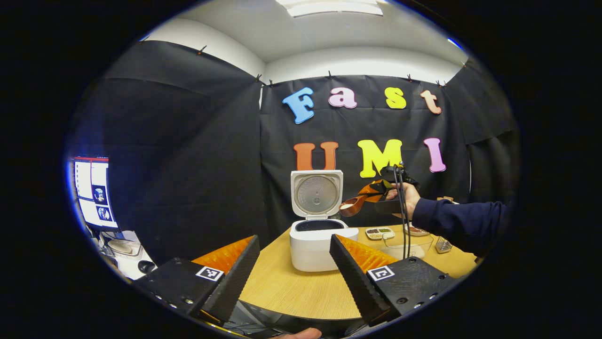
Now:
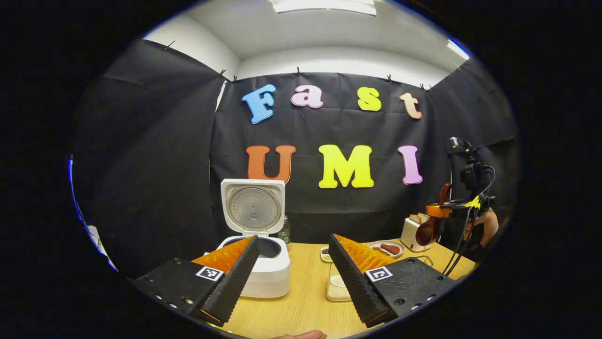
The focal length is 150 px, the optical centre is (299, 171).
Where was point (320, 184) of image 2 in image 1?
[361, 174]
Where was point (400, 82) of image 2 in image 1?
[419, 80]
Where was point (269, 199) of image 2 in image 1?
[330, 186]
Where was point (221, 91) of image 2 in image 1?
[261, 94]
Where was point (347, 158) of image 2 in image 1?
[382, 151]
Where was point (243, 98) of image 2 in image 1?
[284, 100]
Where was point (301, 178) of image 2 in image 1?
[345, 169]
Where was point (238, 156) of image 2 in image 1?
[286, 153]
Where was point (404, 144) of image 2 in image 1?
[429, 137]
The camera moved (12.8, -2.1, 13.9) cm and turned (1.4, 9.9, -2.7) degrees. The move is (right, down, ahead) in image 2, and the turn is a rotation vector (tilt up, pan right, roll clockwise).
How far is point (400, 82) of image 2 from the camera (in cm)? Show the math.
In image 1: (419, 80)
Lens distortion: too large to triangulate
Depth by eye ≈ 83.1 cm
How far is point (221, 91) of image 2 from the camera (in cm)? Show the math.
In image 1: (261, 94)
Lens distortion: too large to triangulate
Depth by eye ≈ 93.0 cm
